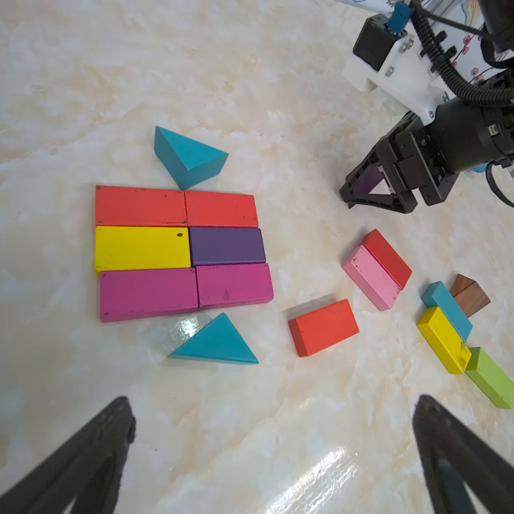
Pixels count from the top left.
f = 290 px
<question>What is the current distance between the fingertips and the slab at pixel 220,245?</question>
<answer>14.8 centimeters</answer>
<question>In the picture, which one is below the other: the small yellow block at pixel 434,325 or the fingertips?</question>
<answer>the fingertips</answer>
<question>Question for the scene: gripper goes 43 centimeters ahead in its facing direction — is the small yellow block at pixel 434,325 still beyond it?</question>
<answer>no</answer>
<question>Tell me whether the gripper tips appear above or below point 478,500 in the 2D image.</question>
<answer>above</answer>
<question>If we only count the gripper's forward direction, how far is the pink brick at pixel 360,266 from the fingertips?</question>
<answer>18.2 centimeters</answer>
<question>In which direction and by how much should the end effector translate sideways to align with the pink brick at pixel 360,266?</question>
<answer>8.3 centimeters to the right</answer>
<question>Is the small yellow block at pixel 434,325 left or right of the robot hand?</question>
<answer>right</answer>
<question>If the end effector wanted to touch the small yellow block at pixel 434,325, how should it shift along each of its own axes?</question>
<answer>16.7 centimeters to the right; 11.5 centimeters down; 17.4 centimeters forward</answer>
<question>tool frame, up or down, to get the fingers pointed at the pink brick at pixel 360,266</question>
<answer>down</answer>
